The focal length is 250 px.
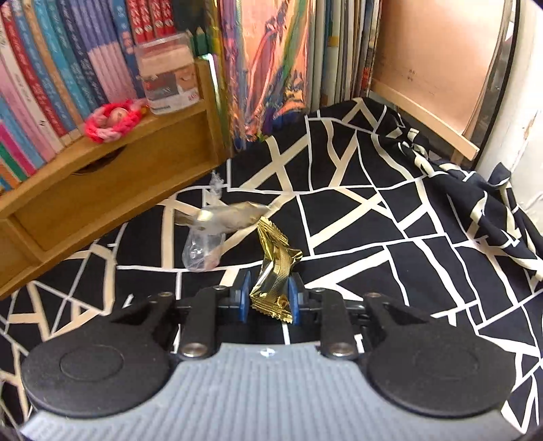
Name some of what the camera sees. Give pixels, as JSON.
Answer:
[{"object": "gold wrapper", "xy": [276, 271]}]

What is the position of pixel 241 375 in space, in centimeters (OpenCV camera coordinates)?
(-0.6, 3.7, 5.0)

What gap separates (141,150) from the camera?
0.214 metres

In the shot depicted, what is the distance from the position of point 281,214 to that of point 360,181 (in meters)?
0.097

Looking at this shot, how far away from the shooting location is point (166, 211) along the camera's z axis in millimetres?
223

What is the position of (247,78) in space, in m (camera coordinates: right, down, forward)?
(-0.020, -0.124, 0.200)

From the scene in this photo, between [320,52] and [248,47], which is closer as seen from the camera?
[248,47]

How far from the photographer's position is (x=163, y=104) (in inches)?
7.44

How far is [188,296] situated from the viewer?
0.175 meters

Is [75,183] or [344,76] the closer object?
[75,183]

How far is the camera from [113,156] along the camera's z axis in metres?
0.200

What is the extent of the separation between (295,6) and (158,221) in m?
0.240

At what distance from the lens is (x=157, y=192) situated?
0.788ft

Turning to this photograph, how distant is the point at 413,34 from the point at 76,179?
38.3cm

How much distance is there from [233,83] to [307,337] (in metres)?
0.211

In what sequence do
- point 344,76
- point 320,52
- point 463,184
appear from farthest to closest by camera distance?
point 344,76, point 320,52, point 463,184

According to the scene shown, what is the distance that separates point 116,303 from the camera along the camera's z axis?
0.167m

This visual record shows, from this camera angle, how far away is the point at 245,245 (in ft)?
0.662
